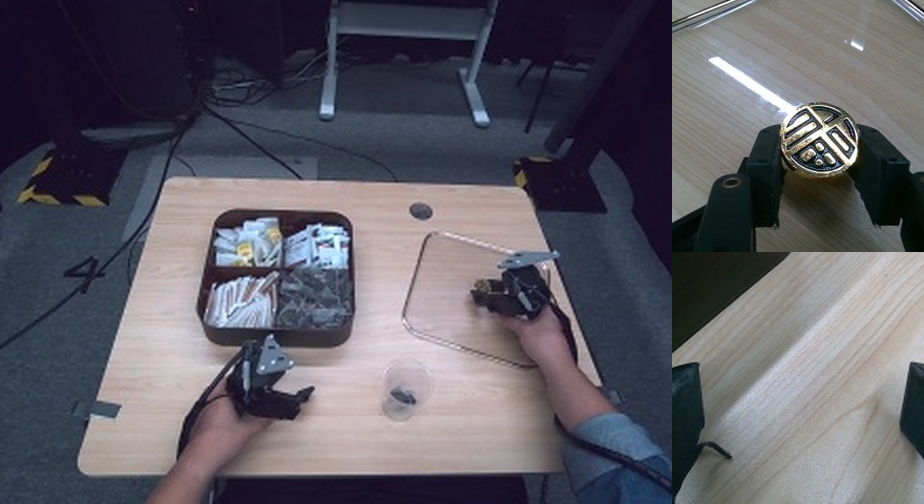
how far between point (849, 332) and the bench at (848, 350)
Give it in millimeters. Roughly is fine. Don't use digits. nine millimetres
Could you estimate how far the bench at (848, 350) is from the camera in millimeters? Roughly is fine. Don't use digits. one hundred nineteen millimetres
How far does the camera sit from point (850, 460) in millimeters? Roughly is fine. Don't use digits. ninety-nine millimetres
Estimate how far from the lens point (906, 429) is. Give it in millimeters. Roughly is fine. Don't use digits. one hundred one millimetres
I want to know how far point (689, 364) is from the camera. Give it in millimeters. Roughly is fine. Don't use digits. ninety millimetres
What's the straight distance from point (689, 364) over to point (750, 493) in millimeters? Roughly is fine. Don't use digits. forty-five millimetres
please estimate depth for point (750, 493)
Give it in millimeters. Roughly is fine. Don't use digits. ninety-two millimetres
